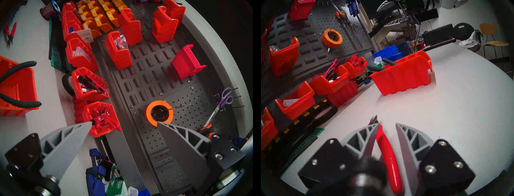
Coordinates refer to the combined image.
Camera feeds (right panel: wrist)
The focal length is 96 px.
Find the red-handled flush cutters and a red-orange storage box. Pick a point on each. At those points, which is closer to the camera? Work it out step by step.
Red-handled flush cutters: at (388, 150), depth ≈ 10.7 cm
Red-orange storage box: at (400, 81), depth ≈ 24.9 cm
Comparison: 10.7 < 24.9
Closer: red-handled flush cutters
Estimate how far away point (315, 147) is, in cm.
20.3
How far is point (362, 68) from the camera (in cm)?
45.1
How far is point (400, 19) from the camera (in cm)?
30.2
